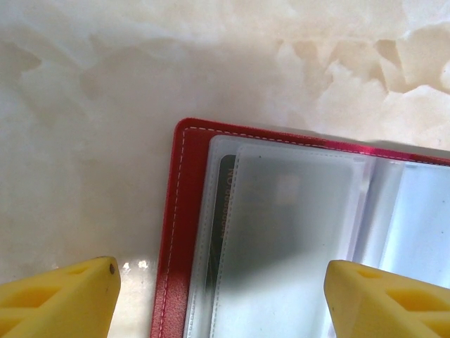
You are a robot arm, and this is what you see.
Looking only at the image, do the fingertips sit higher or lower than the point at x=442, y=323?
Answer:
In the image, the fingertips appear higher than the point at x=442, y=323.
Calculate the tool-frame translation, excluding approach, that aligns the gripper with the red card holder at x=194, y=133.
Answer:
Shift 1.0 cm left and 4.1 cm up.
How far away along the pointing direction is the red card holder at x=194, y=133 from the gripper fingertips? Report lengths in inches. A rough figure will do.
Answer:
About 1 inch.
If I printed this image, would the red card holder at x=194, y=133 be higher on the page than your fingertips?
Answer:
Yes.
